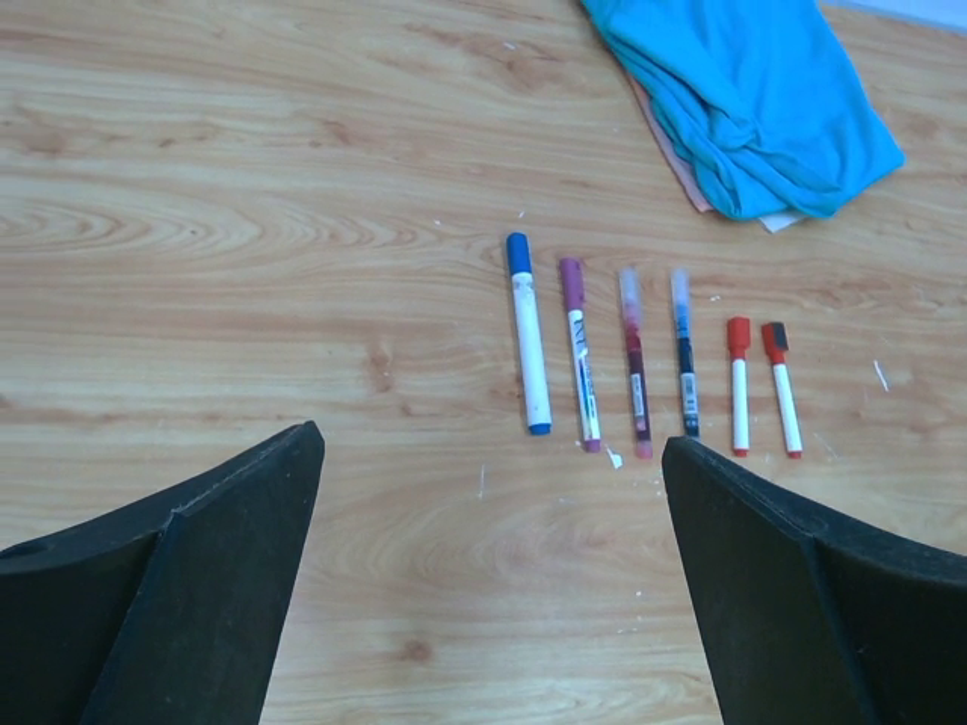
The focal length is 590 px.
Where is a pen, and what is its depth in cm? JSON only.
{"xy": [571, 280], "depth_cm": 42.3}
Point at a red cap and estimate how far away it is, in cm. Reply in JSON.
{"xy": [741, 333], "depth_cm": 44.2}
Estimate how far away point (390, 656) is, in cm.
33.1
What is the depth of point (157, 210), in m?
0.377
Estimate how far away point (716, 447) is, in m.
0.421
